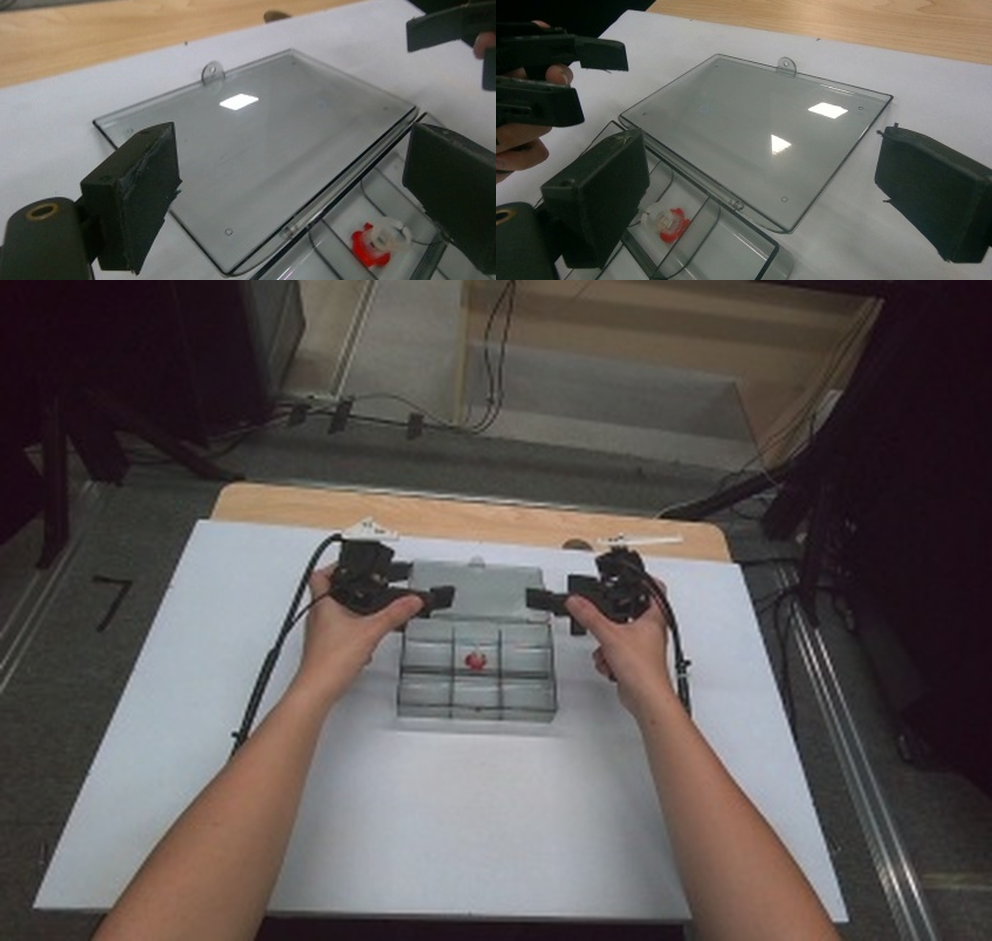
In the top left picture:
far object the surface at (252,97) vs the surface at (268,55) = surface at (268,55)
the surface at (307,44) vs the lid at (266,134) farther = surface at (307,44)
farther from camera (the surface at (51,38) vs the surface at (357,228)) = surface at (51,38)
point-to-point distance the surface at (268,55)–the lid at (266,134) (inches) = 3.7
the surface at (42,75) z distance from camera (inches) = 8.5
